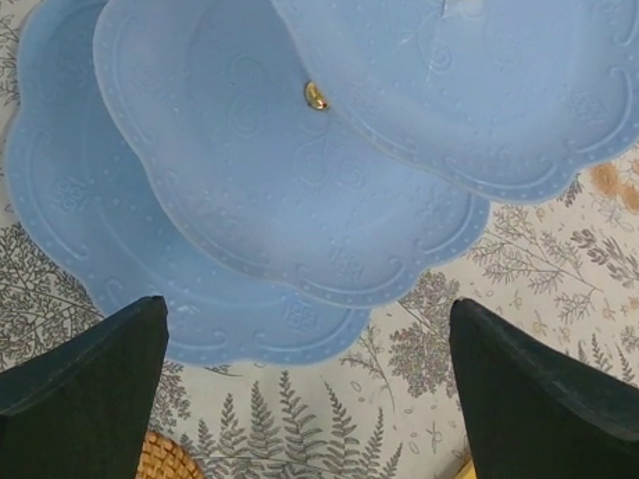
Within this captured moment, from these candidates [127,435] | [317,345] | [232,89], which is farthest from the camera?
[317,345]

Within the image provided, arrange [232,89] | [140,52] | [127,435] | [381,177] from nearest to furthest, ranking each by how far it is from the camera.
1. [127,435]
2. [140,52]
3. [232,89]
4. [381,177]

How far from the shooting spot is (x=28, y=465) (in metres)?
0.080

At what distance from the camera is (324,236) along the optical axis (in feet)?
0.876

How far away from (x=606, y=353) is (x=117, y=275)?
15.85 inches

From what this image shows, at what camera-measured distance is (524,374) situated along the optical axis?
98 millimetres

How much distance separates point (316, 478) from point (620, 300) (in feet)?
1.077

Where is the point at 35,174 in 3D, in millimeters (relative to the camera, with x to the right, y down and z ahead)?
(-142, -33, 296)

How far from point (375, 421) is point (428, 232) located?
0.151m

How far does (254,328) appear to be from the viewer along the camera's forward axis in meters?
0.343

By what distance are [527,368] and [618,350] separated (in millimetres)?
474

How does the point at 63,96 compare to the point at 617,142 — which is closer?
the point at 617,142

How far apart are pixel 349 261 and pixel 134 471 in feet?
0.511

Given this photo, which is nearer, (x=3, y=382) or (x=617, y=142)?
(x=3, y=382)

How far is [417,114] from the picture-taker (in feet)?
0.583

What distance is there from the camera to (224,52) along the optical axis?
26.2 centimetres

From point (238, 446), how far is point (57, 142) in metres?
0.192

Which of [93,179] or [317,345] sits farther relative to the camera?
[317,345]

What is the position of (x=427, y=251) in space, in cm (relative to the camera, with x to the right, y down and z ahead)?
(5.1, 0.6, 28.4)

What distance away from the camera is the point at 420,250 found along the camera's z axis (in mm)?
284

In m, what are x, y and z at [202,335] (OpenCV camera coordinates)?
(-0.064, 0.052, 0.324)

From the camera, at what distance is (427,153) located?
6.79 inches

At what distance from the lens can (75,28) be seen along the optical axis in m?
0.322
